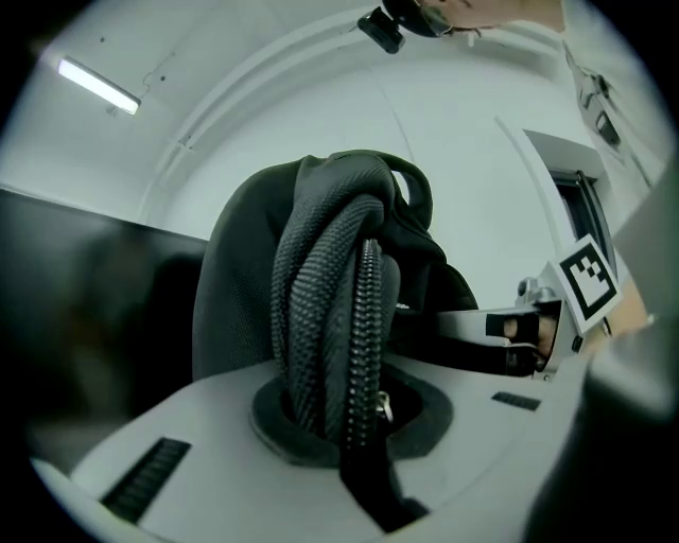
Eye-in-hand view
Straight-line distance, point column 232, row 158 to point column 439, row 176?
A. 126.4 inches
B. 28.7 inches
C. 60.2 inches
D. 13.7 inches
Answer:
C
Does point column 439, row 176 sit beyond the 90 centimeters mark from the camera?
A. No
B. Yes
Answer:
A
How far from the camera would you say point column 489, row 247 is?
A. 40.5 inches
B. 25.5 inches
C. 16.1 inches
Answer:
C
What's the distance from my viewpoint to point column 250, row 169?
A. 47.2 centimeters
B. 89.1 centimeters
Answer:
B
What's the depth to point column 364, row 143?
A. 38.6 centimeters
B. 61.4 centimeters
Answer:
B
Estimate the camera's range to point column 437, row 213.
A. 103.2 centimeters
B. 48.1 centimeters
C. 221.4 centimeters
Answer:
B
